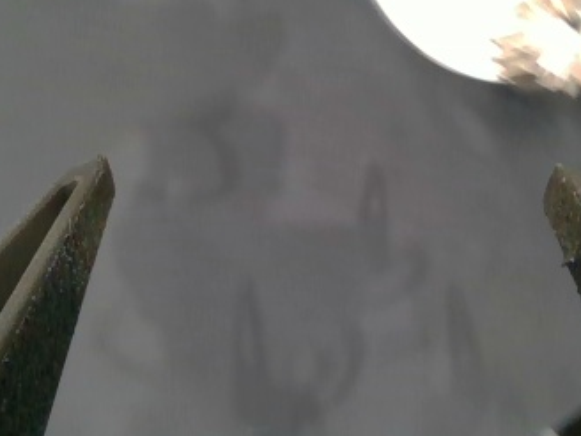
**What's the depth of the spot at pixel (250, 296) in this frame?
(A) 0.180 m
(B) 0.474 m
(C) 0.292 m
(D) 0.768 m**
(C)

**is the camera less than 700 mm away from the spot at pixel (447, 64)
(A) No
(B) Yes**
(B)

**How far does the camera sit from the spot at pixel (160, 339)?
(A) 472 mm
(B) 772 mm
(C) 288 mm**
(C)

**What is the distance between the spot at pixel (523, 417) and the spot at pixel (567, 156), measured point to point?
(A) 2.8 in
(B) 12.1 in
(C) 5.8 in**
(C)

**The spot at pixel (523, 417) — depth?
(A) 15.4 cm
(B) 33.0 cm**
(B)

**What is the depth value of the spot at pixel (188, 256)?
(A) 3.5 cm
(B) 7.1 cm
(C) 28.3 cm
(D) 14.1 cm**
(C)

